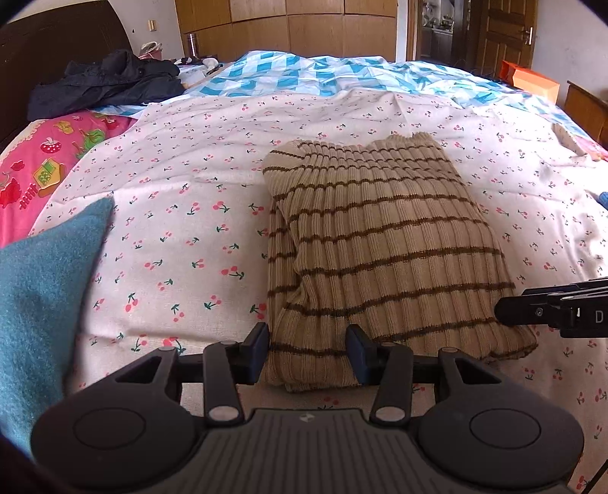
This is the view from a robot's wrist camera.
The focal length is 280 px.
The spot at pixel (435, 262) and the spot at pixel (235, 187): which is further from the camera?
Answer: spot at pixel (235, 187)
Where in the image can you see a dark jacket? Don't guess: give "absent" if it isn't shown.
Answer: (102, 83)
Locate a blue checked quilt and estimate the distance from the camera (millimeters). Don't guess: give "absent" if it isn't shown.
Answer: (323, 76), 678 mm
